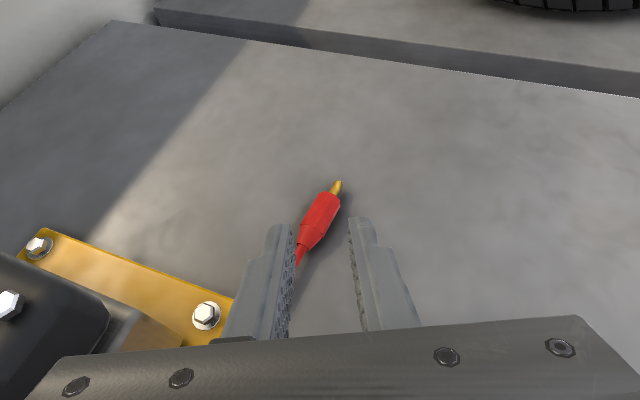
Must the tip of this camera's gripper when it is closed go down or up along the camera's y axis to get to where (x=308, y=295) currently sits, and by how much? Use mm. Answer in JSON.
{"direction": "down", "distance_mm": 40}

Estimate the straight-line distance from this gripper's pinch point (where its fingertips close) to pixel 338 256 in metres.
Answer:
0.066

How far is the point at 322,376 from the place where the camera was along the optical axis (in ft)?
0.212

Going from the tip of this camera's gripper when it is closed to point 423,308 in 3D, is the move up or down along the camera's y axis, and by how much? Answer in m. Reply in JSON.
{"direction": "down", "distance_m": 0.044}

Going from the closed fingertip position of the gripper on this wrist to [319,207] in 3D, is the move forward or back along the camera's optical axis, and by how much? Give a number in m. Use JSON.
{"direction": "forward", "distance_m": 0.065}

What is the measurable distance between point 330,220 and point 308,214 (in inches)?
0.59

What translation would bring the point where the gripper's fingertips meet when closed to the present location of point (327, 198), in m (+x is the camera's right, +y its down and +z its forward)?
(0.004, -0.019, 0.069)

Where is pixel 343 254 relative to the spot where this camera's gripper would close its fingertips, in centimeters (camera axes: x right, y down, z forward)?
(1.4, 1.7, 6.3)

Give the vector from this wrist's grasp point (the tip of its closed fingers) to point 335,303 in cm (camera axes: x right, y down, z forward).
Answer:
(0.9, 4.3, 4.6)

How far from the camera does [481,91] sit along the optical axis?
0.298 meters

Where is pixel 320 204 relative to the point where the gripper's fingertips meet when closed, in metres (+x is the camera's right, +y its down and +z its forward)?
(0.000, -0.015, 0.067)

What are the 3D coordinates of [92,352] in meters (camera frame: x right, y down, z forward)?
(-0.093, 0.062, 0.144)

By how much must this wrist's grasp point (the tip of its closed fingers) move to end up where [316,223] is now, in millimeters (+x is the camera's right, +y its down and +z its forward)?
(-3, -3, 59)

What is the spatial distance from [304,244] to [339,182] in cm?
5.3

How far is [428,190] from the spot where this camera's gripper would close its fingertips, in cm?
11.6

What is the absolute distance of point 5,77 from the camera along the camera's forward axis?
0.357 meters

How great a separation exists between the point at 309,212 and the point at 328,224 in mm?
15

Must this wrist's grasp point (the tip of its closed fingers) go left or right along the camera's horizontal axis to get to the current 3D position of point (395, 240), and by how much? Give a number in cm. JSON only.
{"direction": "right", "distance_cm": 4.8}

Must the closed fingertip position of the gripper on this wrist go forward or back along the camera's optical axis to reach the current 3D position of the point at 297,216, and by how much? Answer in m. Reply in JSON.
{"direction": "forward", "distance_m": 0.082}

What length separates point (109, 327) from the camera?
0.149 meters
